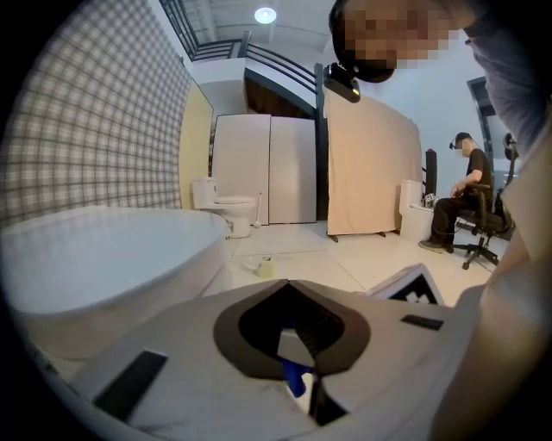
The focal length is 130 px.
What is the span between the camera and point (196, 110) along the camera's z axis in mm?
1005

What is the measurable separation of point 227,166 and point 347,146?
1.524m

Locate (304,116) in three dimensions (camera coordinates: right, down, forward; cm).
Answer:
(41.2, -171.0, 181.3)

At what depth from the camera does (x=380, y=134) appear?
1.177m

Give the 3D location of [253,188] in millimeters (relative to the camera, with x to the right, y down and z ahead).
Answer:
(-369, -425, 1734)

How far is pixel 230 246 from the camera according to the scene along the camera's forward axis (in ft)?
3.885

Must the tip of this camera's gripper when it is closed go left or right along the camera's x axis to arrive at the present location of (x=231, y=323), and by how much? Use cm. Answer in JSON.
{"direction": "left", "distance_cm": 3.2}

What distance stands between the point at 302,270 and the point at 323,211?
48.92 inches

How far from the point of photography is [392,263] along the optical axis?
31.28 inches

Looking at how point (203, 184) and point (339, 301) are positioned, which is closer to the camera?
point (339, 301)

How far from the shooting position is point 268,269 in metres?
0.769

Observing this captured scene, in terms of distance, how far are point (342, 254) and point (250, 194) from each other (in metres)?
1.349

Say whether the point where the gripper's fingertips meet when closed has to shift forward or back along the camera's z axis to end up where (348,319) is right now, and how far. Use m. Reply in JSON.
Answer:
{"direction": "back", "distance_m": 0.058}

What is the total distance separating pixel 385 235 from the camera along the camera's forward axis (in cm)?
135.6

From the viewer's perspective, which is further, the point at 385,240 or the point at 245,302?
the point at 385,240

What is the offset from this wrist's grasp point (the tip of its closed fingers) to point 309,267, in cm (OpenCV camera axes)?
(19.7, 29.0, 76.2)

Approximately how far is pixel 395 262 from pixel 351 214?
0.657m

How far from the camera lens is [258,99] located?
1.729m

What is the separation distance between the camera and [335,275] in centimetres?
77.0

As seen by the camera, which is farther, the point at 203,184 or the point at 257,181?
the point at 257,181

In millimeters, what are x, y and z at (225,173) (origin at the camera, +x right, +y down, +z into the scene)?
(-758, -635, 1673)

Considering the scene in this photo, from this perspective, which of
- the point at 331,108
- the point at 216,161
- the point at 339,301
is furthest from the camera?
the point at 216,161

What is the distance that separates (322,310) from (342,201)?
4.584 feet

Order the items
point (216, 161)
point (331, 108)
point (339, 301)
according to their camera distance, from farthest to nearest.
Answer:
1. point (216, 161)
2. point (331, 108)
3. point (339, 301)

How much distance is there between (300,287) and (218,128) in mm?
2193

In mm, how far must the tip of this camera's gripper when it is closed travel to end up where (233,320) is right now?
64

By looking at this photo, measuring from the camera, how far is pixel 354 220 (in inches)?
52.27
